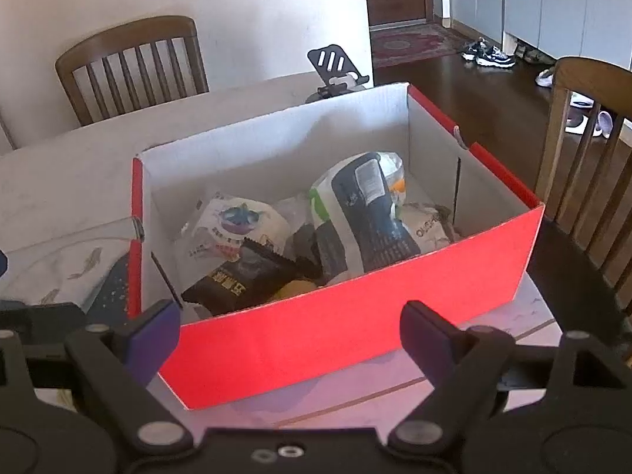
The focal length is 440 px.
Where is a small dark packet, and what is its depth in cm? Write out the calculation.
Position in the image: (244, 282)
Edges: (210, 312), (277, 254)
Span in the image = √((277 - 210)² + (312 - 254)²) = 89 px
True span ≈ 6.4 cm
Distance from the camera = focal length × true span / span in the image = 440 × 6.4 / 89 = 31.6 cm
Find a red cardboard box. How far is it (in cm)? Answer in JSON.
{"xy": [234, 356], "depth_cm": 26.4}
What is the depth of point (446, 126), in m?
0.360
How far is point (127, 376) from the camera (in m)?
0.070
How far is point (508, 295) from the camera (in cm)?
32.0
